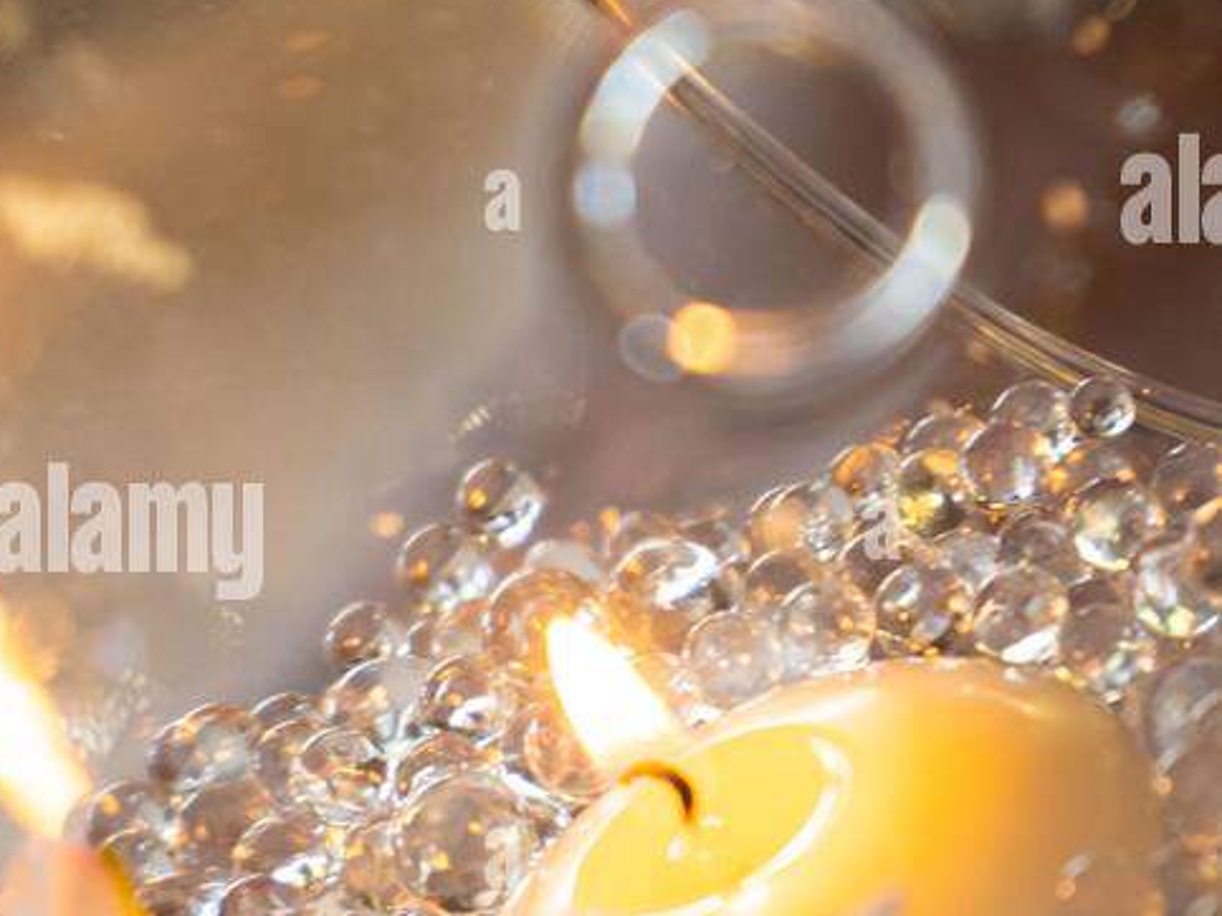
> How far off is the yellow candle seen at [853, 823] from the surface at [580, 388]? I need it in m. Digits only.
0.030
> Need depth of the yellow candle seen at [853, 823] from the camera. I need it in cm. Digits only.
30.1
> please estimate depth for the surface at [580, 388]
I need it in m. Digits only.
0.308
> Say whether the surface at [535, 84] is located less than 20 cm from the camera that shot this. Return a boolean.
False
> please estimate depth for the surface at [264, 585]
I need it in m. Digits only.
0.307
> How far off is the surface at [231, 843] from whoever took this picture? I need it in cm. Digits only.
30.7
